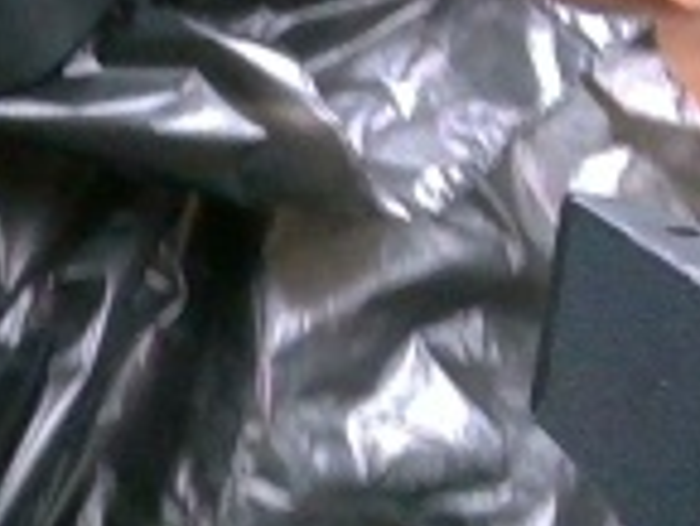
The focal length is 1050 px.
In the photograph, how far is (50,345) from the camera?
0.124 meters

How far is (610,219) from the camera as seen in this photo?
0.091 metres

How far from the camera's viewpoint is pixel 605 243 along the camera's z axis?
0.300ft

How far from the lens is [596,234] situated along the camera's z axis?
92mm

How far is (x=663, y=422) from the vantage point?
88mm

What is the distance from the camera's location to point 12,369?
0.123 metres
